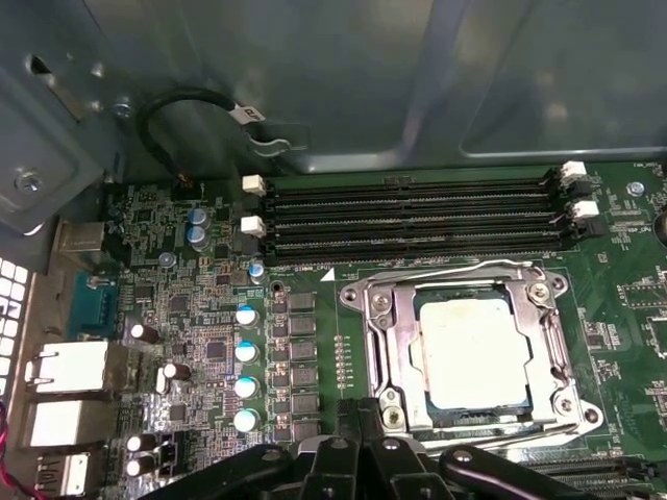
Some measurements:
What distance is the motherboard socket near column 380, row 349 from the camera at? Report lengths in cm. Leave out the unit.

17

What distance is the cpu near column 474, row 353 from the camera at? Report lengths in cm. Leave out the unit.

17

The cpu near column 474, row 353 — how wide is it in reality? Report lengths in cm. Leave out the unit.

4

